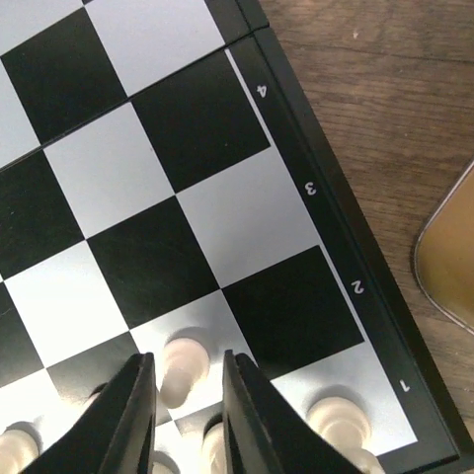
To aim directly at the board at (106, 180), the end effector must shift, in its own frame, up.
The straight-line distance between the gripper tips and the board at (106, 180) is 62mm.
